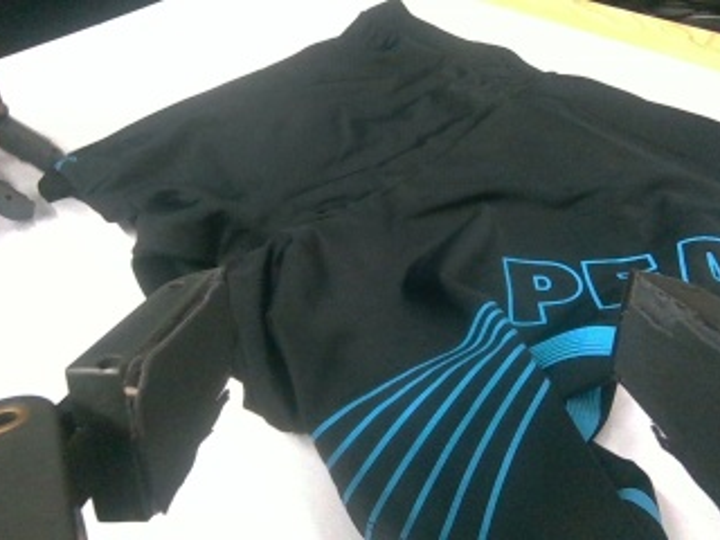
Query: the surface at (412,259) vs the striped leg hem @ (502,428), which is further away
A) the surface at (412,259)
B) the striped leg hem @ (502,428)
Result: A) the surface at (412,259)
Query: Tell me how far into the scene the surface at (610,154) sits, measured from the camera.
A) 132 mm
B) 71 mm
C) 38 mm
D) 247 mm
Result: D) 247 mm
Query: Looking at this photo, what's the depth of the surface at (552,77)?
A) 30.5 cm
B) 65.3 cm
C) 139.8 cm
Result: A) 30.5 cm
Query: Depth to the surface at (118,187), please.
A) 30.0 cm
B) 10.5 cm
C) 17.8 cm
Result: A) 30.0 cm
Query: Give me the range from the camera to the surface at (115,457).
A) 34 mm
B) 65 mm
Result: B) 65 mm
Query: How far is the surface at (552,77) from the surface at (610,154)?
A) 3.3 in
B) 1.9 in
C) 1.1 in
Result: A) 3.3 in
